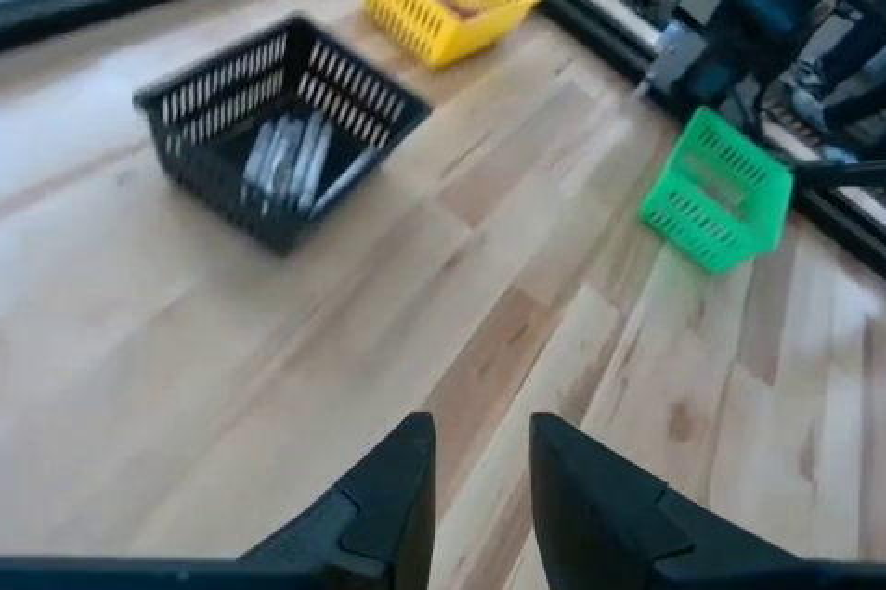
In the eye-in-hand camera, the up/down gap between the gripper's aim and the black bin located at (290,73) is 8.7 centimetres up.
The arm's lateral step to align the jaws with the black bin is 10.9 centimetres left.
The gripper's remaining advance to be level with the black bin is 35.4 centimetres.
